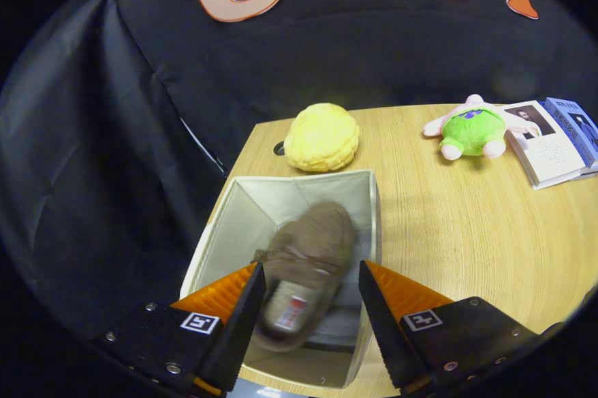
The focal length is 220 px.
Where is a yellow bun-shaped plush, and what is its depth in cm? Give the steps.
Position in the image: (321, 137)
Endpoints: (285, 137), (359, 137)
Span in the image = 359 − 285 = 74 px
Real span ≈ 14.6 cm
Depth = focal length × real span / span in the image = 220 × 14.6 / 74 = 43.4 cm
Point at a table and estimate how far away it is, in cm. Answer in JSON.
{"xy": [483, 233], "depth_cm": 28.4}
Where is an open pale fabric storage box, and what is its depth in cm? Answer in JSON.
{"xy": [224, 226], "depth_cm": 26.2}
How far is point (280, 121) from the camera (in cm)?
69.9
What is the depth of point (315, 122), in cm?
42.3
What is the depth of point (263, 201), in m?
0.310
